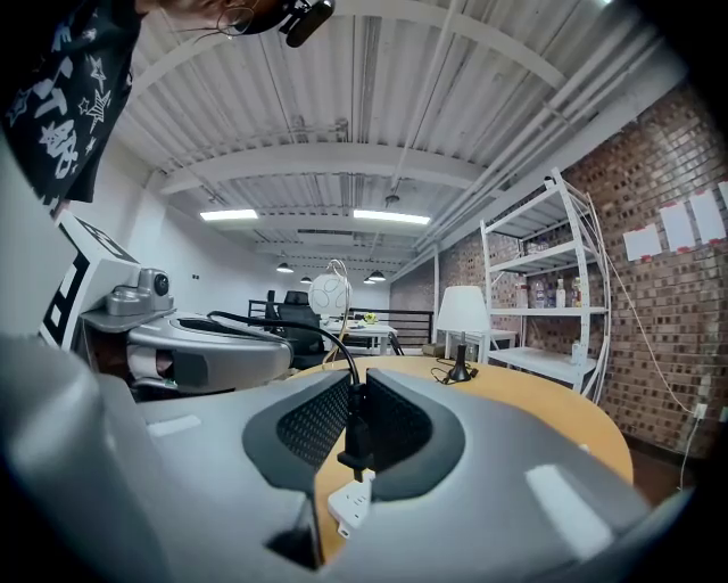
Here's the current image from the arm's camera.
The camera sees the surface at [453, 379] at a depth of 0.54m.
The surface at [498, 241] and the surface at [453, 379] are 2.09m apart.
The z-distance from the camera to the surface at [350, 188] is 2.37m.
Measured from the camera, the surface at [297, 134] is 1.42m away.
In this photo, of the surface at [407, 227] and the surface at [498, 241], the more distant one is the surface at [407, 227].
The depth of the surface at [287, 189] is 2.36m.
